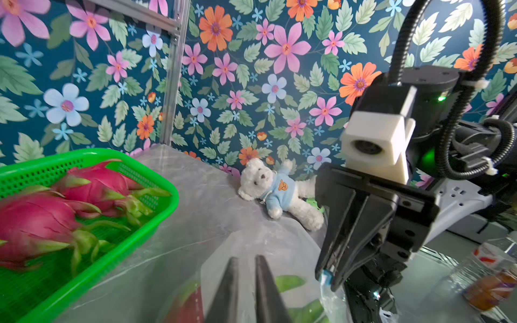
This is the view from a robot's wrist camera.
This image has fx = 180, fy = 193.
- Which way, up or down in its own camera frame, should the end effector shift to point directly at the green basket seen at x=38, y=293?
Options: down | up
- down
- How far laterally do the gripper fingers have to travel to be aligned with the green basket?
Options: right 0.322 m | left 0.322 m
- left 0.322 m
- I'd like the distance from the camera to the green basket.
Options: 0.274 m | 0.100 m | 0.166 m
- 0.274 m
